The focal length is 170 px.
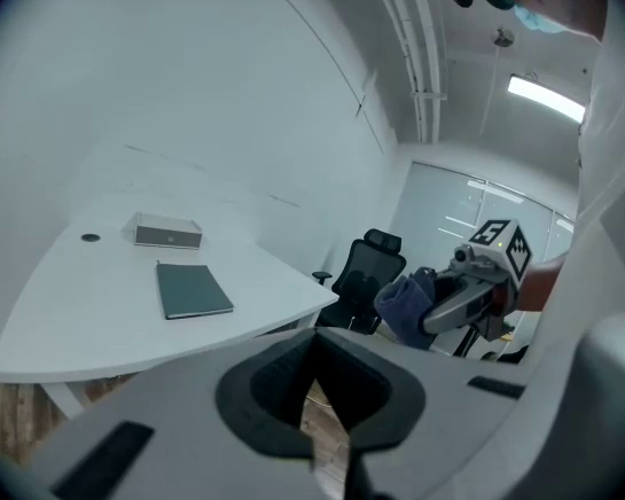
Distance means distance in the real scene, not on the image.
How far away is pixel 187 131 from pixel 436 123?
101.75 inches

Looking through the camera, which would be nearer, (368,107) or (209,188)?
(209,188)

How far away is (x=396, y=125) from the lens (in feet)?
6.740

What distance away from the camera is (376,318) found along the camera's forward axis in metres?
1.288

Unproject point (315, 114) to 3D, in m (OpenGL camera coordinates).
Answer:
(0.023, 0.903, -0.966)

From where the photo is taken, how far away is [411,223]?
232.1cm

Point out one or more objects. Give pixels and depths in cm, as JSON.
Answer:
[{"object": "notebook", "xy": [194, 290], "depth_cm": 37.4}, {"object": "small grey box", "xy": [168, 231], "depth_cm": 50.5}]

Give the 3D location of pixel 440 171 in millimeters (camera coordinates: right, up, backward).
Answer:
(1882, 1141, -2049)

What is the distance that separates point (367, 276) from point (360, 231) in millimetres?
880

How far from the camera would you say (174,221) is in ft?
1.928

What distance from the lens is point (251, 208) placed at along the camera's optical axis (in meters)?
0.911

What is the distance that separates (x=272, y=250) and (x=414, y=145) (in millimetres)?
2688

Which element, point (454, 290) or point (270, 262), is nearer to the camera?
point (454, 290)

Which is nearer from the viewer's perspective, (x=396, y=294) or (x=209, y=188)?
(x=396, y=294)

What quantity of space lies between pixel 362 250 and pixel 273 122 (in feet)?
4.201

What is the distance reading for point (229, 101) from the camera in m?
0.578

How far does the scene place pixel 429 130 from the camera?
187.1cm

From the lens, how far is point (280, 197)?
1040mm
